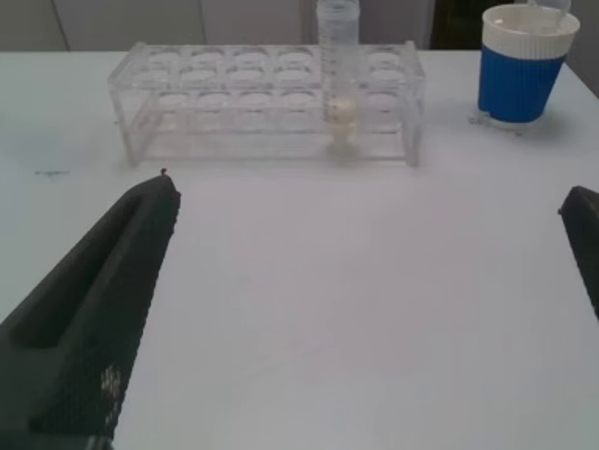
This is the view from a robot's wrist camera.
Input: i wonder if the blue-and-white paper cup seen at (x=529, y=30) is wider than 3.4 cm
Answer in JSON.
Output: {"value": true}
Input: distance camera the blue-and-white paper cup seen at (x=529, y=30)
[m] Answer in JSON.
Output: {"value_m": 0.432}
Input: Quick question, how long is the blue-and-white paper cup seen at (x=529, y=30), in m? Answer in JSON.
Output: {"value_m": 0.101}
